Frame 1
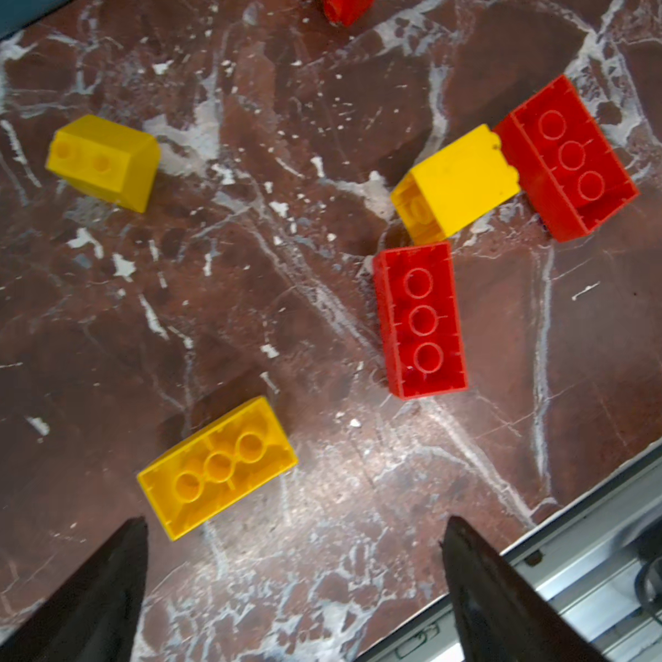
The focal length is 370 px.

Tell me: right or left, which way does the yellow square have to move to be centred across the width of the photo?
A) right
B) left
B
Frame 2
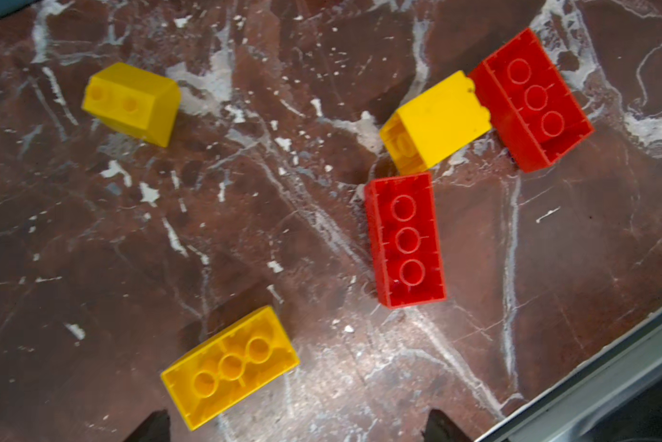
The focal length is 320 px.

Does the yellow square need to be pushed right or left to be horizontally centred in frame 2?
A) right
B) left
B
